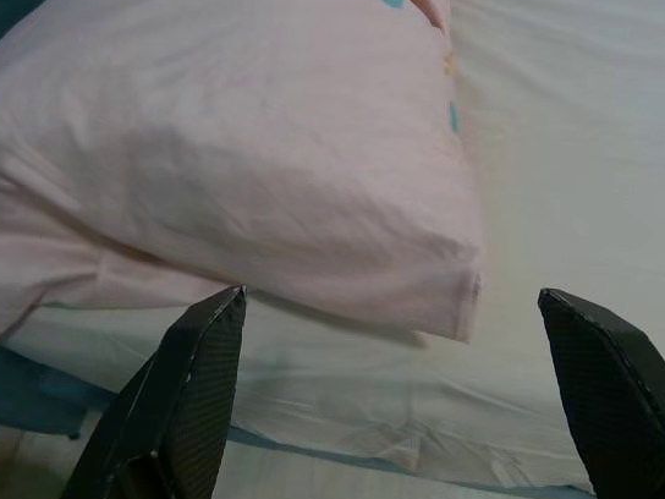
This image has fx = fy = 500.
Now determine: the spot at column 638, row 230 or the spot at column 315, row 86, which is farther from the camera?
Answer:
the spot at column 638, row 230
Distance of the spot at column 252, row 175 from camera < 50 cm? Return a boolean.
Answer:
true
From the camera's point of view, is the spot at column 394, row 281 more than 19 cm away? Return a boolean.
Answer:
true
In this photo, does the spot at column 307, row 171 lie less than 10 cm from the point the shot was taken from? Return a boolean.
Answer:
false
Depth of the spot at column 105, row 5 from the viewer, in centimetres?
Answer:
25.9 cm
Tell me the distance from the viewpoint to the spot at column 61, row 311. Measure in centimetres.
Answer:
32.4 cm
